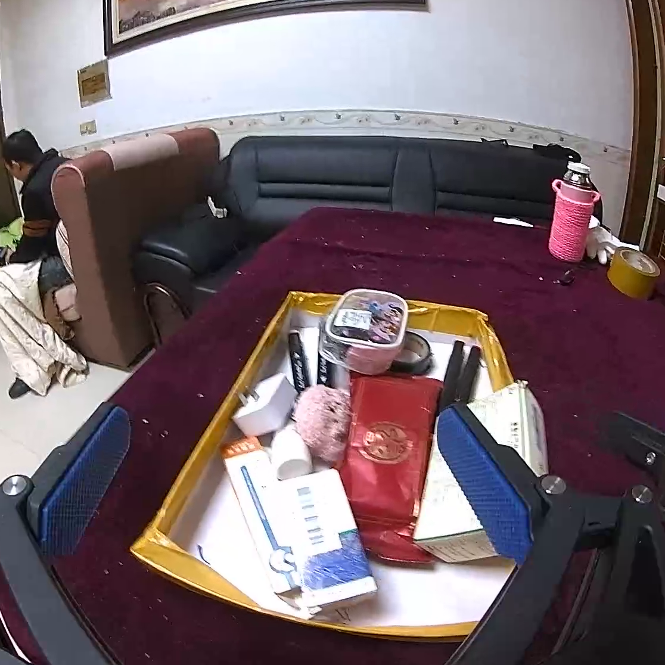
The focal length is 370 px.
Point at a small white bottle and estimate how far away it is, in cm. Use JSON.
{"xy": [292, 452], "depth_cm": 23.2}
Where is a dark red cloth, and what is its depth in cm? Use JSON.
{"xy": [584, 327], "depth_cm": 36.8}
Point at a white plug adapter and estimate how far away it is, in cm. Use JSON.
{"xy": [265, 404], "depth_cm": 25.8}
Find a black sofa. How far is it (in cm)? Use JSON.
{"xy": [381, 184], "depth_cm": 151.2}
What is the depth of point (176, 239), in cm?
138.6
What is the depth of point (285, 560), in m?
0.17
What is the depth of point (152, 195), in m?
1.44
